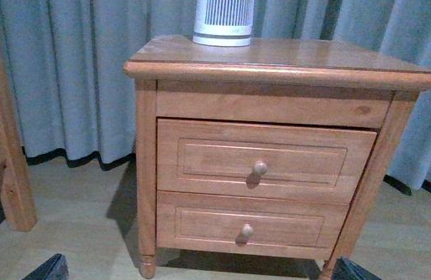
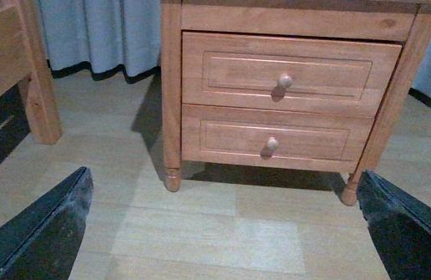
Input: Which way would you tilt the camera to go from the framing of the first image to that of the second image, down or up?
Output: Down
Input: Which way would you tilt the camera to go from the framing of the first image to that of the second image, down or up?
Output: Down
